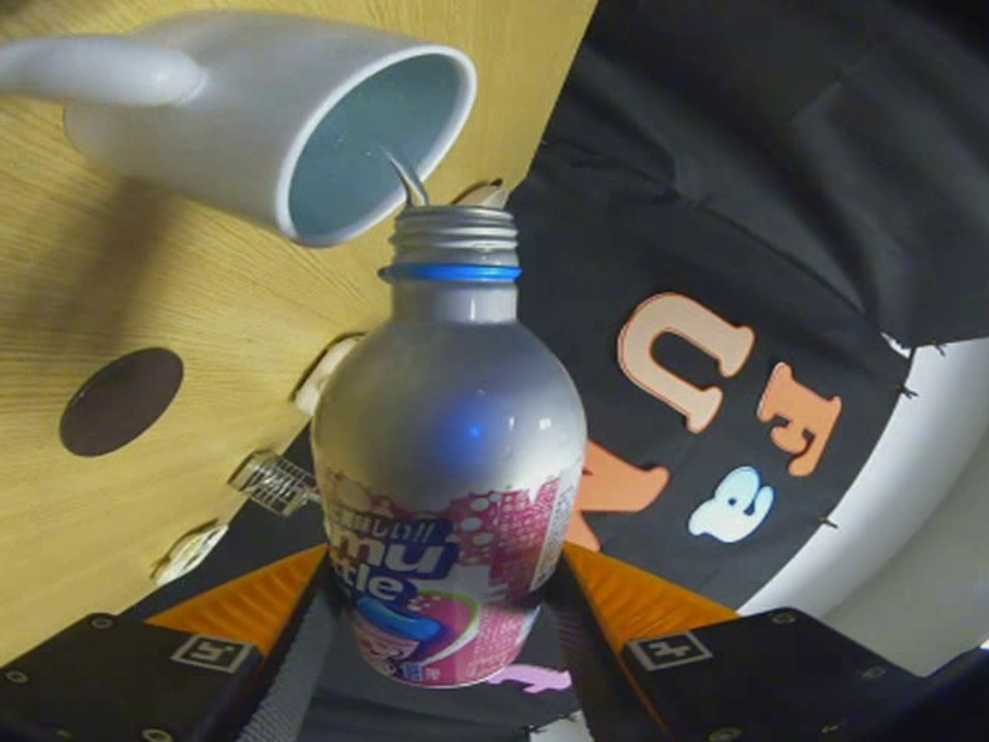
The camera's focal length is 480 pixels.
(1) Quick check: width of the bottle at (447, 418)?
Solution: 6.2 centimeters
